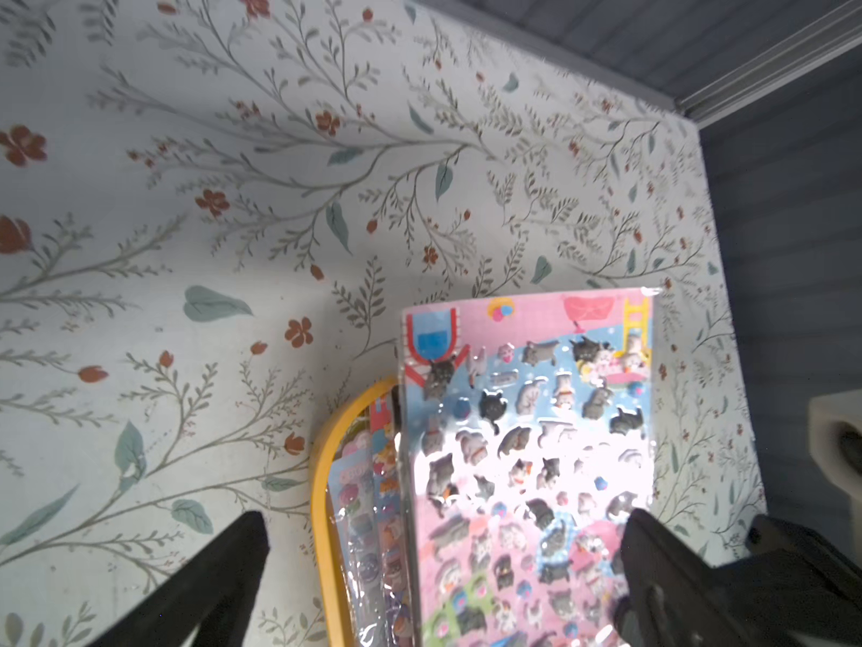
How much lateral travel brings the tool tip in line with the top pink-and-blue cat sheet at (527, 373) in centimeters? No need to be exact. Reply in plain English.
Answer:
3 centimetres to the right, more or less.
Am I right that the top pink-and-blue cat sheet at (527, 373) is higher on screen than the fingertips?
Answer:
Yes.
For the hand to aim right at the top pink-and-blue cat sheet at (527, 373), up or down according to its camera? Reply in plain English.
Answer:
Go up.
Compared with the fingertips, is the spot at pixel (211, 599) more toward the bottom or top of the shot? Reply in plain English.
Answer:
The spot at pixel (211, 599) is closer to the bottom edge than the fingertips.
